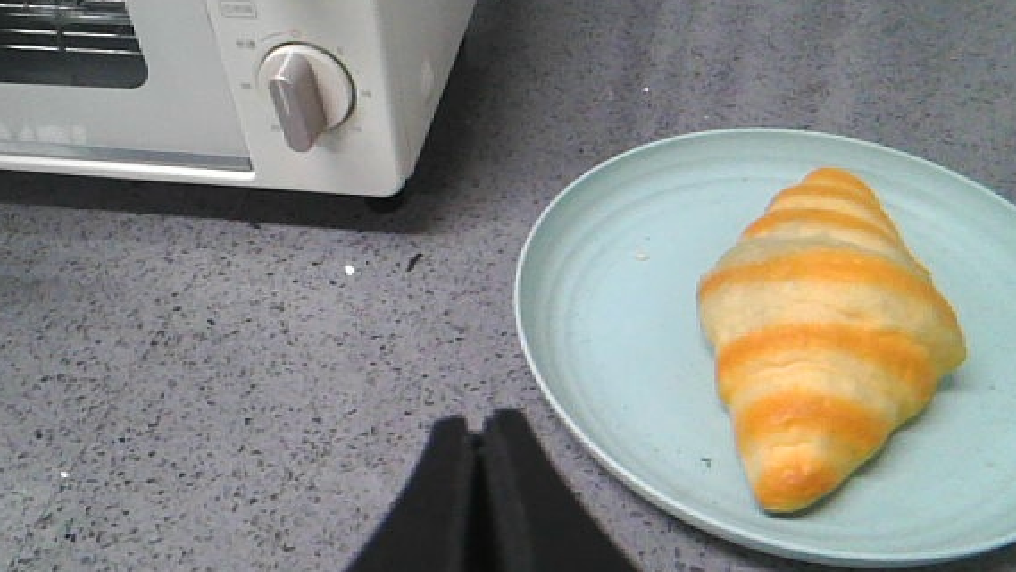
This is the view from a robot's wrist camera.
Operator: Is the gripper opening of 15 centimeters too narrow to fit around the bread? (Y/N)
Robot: N
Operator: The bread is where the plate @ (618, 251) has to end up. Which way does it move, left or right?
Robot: right
